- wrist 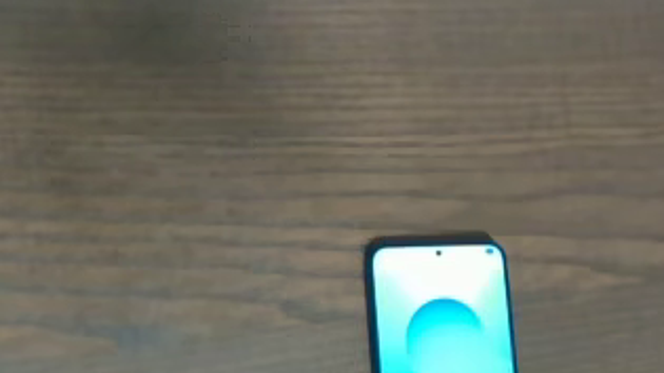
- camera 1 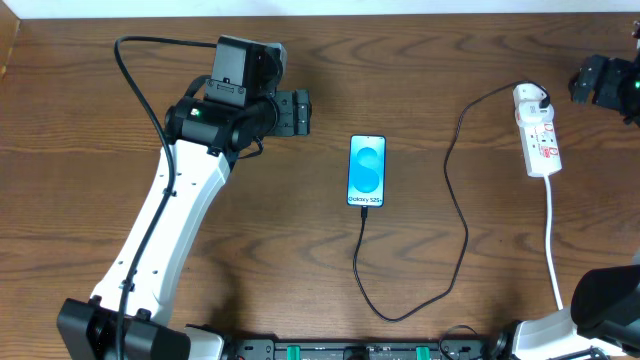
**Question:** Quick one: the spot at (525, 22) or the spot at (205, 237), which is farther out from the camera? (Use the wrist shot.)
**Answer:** The spot at (525, 22) sits farther back.

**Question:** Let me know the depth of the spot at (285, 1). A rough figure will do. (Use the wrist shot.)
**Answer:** I'd estimate 14 in.

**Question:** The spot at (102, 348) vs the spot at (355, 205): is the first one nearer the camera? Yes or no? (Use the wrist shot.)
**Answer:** Yes

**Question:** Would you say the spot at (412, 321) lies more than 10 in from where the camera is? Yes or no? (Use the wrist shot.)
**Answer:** Yes

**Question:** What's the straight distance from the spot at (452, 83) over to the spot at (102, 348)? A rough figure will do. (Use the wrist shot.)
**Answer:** About 9 in.

